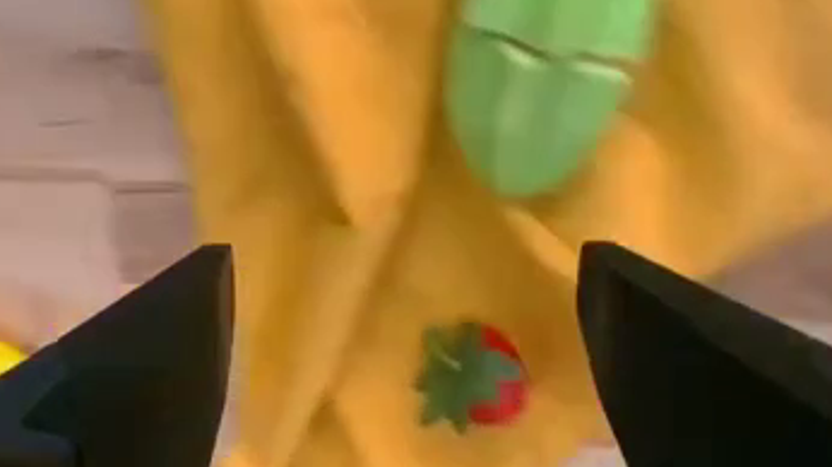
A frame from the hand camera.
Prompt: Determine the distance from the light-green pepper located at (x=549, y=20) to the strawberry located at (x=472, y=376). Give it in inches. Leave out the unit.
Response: 4.6

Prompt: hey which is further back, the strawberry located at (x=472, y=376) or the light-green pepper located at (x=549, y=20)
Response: strawberry

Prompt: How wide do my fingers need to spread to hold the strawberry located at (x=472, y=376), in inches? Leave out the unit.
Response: 1.5

